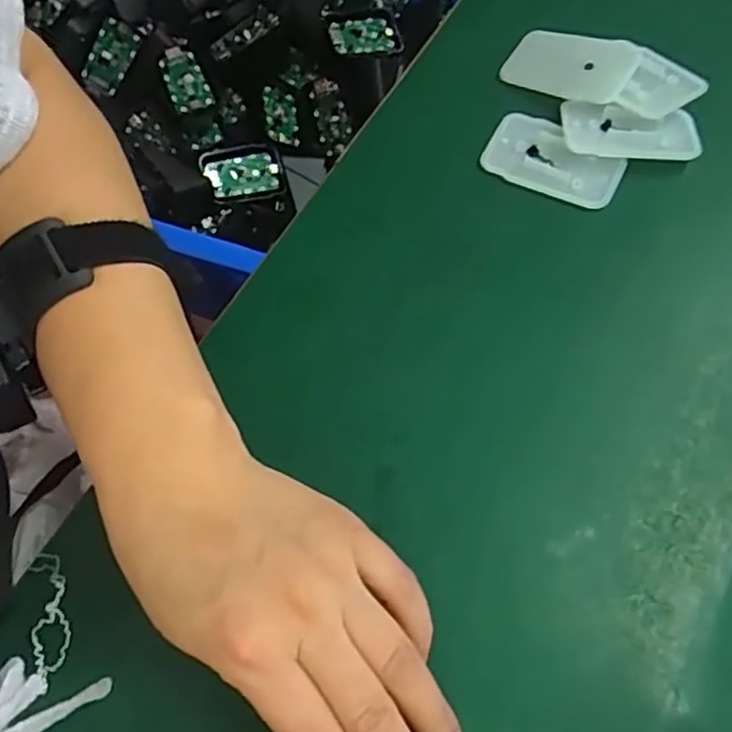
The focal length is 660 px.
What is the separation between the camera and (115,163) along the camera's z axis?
301 mm

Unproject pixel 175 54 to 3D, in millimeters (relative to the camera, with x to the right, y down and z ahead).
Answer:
(-156, -254, 536)

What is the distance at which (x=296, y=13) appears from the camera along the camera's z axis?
0.559 m

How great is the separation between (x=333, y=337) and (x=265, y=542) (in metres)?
0.159

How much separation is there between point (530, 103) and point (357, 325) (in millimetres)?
150

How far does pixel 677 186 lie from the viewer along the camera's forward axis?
1.058 feet

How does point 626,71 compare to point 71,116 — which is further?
point 626,71

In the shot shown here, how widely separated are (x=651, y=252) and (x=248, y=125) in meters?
0.411

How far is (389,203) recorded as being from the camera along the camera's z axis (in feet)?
1.131

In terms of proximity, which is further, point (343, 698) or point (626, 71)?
point (626, 71)

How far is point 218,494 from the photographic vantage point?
225 millimetres

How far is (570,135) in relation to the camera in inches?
13.39

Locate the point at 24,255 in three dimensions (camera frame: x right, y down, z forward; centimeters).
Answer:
(-13.1, -4.2, 25.1)

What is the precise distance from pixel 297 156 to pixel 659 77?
301mm

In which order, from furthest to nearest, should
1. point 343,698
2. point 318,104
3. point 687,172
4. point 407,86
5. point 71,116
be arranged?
point 318,104, point 407,86, point 687,172, point 71,116, point 343,698

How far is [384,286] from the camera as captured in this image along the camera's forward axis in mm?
342

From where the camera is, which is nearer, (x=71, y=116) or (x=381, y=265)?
(x=71, y=116)

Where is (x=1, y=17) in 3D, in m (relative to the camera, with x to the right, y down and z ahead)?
(-0.139, -0.133, 0.250)

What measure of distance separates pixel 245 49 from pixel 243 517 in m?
0.467

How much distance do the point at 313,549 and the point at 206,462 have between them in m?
0.048

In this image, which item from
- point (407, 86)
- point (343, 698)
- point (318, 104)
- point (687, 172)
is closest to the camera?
point (343, 698)

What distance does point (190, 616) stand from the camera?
20.7 cm

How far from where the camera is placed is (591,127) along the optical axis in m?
0.336
